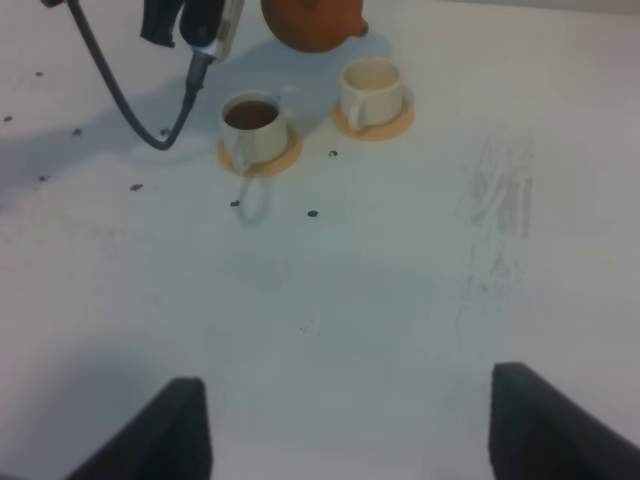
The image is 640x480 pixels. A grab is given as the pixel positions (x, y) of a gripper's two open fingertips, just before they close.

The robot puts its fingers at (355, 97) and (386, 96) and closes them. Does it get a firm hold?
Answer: No

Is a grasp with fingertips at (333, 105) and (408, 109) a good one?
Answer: Yes

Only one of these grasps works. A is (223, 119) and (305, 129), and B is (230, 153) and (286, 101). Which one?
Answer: A

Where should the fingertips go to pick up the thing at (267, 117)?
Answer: [[215, 127], [303, 129]]

